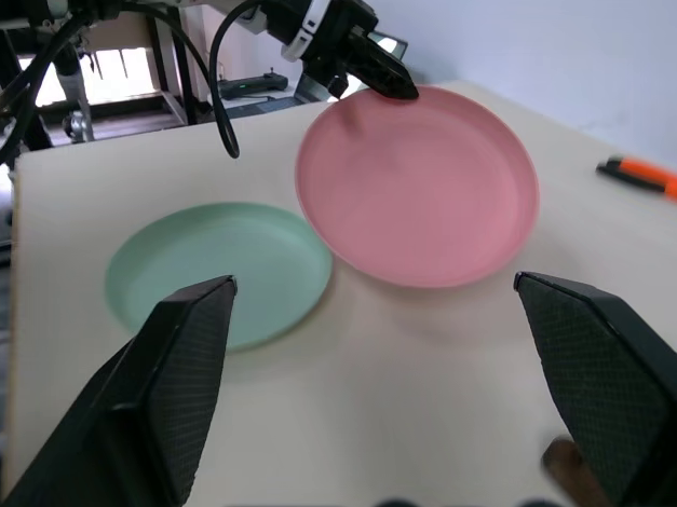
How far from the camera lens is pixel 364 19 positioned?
324 millimetres

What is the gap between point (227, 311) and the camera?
9.6 centimetres

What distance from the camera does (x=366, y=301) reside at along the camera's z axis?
348 mm

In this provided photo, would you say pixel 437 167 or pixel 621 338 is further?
pixel 437 167

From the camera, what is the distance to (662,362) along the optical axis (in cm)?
6.4

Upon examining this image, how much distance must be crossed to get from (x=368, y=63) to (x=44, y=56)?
0.742ft

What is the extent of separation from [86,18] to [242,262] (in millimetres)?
207

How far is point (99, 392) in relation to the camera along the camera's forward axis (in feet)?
0.200

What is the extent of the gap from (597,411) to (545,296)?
26 millimetres

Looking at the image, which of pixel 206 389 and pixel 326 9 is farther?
pixel 326 9

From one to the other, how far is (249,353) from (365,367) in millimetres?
83

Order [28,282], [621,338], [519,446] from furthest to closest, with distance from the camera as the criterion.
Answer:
[28,282] > [519,446] > [621,338]

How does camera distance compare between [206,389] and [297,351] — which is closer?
[206,389]

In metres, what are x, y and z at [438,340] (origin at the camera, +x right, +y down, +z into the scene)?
(0.076, 0.066, 0.324)

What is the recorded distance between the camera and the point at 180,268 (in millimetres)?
363

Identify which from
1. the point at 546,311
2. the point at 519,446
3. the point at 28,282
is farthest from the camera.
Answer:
the point at 28,282

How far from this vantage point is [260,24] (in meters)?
0.325

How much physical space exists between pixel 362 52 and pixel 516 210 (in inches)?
7.13

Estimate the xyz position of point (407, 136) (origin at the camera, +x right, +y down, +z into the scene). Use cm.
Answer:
(6.2, -10.5, 38.3)

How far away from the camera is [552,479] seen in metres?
0.246

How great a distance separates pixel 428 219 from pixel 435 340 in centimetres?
10.2

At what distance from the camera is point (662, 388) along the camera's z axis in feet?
0.204

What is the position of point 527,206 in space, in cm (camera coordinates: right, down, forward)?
(15.7, -3.9, 35.5)
